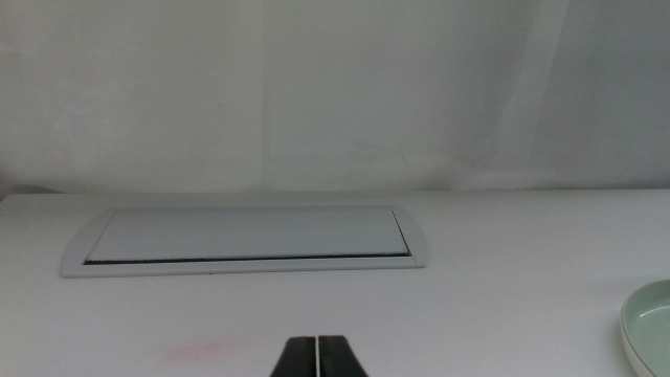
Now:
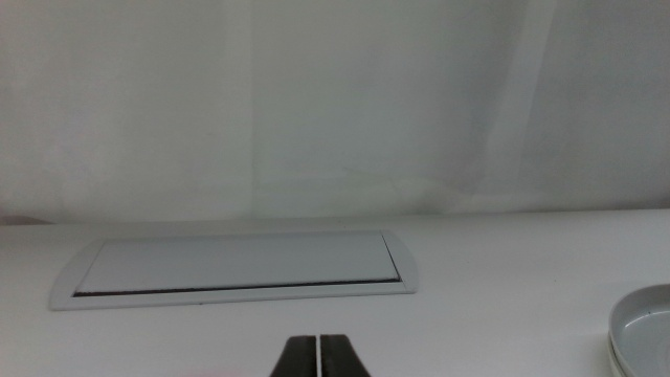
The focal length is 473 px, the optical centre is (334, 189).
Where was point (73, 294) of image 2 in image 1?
[84, 262]
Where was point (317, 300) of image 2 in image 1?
[326, 272]
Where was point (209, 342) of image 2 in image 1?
[219, 312]
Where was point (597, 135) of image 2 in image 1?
[614, 112]
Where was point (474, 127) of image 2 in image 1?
[489, 101]
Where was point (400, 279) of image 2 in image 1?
[409, 253]
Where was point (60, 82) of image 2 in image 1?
[69, 49]
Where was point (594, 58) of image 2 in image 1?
[615, 31]
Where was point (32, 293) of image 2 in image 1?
[44, 260]
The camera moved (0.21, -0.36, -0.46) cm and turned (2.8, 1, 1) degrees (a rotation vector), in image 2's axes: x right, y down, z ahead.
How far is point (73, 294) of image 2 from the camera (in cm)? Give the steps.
In image 1: (84, 262)
Lens distortion: small
Without the rotation = (84, 262) rotated by (-2.8, -1, -1) degrees = (73, 291)
Parallax in y = 291 - 294 = -3 px, too small to triangulate
Depth by eye ~ 43.2 cm
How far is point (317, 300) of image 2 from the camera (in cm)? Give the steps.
In image 1: (326, 272)
Lens distortion: small
Without the rotation = (326, 272) rotated by (-2.8, -1, -1) degrees = (319, 296)
Parallax in y = 296 - 300 = -4 px, too small to triangulate
Depth by eye ~ 43.9 cm
